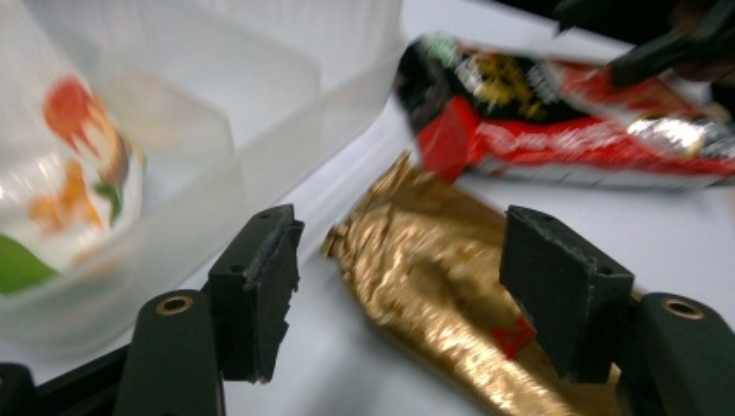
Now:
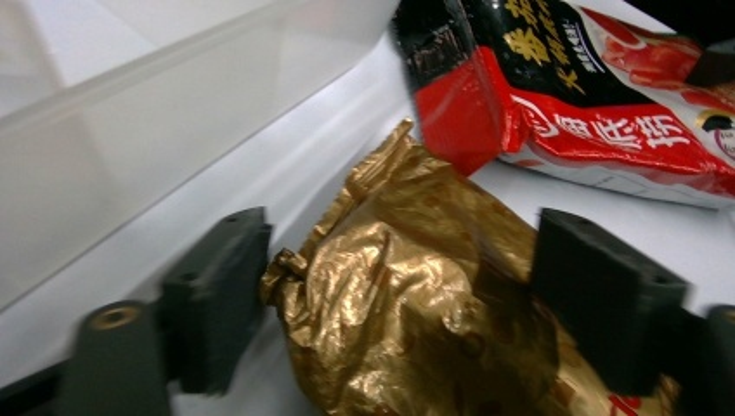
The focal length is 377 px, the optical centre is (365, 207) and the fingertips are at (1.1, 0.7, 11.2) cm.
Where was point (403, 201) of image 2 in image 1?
[404, 196]
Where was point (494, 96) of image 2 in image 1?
[463, 127]
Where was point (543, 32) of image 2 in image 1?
[510, 77]
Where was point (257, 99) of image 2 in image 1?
[312, 151]
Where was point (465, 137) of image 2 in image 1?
[448, 158]
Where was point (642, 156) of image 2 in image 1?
[587, 154]
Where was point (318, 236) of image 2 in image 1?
[353, 216]
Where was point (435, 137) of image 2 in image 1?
[430, 161]
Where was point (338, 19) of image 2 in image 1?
[354, 98]
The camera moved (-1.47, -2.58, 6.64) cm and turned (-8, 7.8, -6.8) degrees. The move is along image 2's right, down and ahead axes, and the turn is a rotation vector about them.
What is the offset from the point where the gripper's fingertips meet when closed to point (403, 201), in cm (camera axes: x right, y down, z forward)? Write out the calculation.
Same point in image 1: (404, 196)
Lens distortion: small
Corrected for the turn = (404, 196) rotated by (8, -7.8, 6.8) degrees = (357, 145)
Disparity in y = 145 - 201 = -56 px
Pixels from centre = 145 - 207 = -62 px
Depth = (focal length · move down - pixels from centre · move ahead) / disparity = (377 · (-2.58) - (-62) · 6.64) / (-56) = (-972.66 - (-411.68)) / (-56) = -560.98 / (-56) = 10.0 cm
Right of the camera = (x - centre x) · depth / focal length = (403 - 365) · 10.0 / 377 = 1.0 cm
Down from the camera = (y - centre y) · depth / focal length = (201 - 207) · 10.0 / 377 = -0.2 cm
Offset = (right, down, depth) - fingertips = (1.0, -0.2, 10.0) - (1.1, 0.7, 11.2) = (-0.1, -0.9, -1.2) cm
Between the fingers? maybe
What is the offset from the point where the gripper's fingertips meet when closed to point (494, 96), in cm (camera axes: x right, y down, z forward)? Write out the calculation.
Same point in image 1: (463, 127)
Lens distortion: small
Corrected for the turn = (463, 127) rotated by (8, -7.8, 6.8) degrees = (424, 83)
Disparity in x = 424 - 494 = -70 px
Pixels from centre = 424 - 365 = 59 px
Depth = (focal length · move right - pixels from centre · move ahead) / disparity = (377 · (-1.47) - 59 · 6.64) / (-70) = (-554.19 - 391.76) / (-70) = -945.95 / (-70) = 13.5 cm
Right of the camera = (x - centre x) · depth / focal length = (494 - 365) · 13.5 / 377 = 4.6 cm
Down from the camera = (y - centre y) · depth / focal length = (96 - 207) · 13.5 / 377 = -4.0 cm
Offset = (right, down, depth) - fingertips = (4.6, -4.0, 13.5) - (1.1, 0.7, 11.2) = (3.5, -4.7, 2.3) cm
Between the fingers? no
